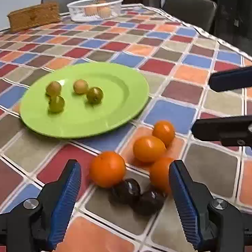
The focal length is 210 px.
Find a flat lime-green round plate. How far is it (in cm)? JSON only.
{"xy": [124, 104], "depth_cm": 32.6}
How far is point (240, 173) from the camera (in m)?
0.22
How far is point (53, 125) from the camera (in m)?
0.29
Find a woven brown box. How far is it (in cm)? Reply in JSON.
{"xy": [33, 16], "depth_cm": 85.0}
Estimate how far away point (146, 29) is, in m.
0.69
